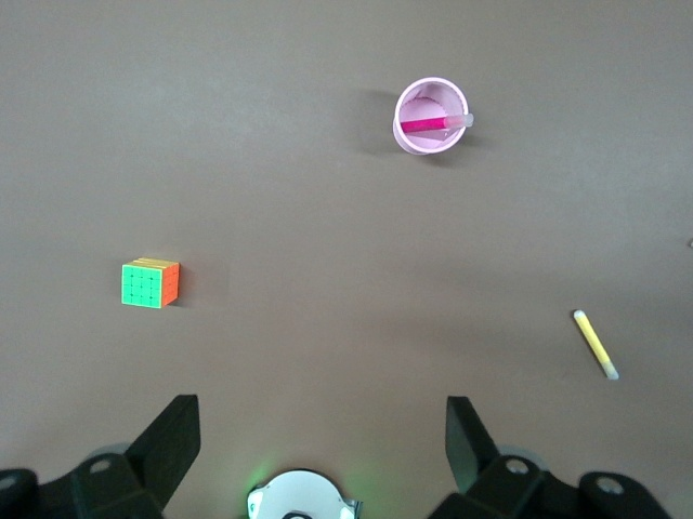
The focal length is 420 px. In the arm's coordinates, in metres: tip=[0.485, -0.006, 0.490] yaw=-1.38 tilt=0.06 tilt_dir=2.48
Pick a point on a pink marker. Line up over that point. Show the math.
Pink marker: at (453, 121)
Going straight down, the gripper lands at: (357, 264)
Offset right in the image ≈ 0.125 m
Offset up in the image ≈ 0.190 m
Image right, in the arm's axes = (cos(yaw), sin(yaw)) = (cos(-1.38), sin(-1.38)) = (0.190, -0.982)
Image up, in the arm's axes = (-sin(yaw), cos(yaw)) = (0.982, 0.190)
Move = offset right * image right + offset up * image up = 0.125 * (0.190, -0.982) + 0.190 * (0.982, 0.190) = (0.210, -0.087) m
Target = tip + move = (0.485, -0.006) + (0.210, -0.087) = (0.695, -0.093) m
Distance to move = sqrt(0.210^2 + (-0.087)^2) = 0.227 m
Lined up before the move (within 0.02 m)? 0.227 >= 0.02, so no
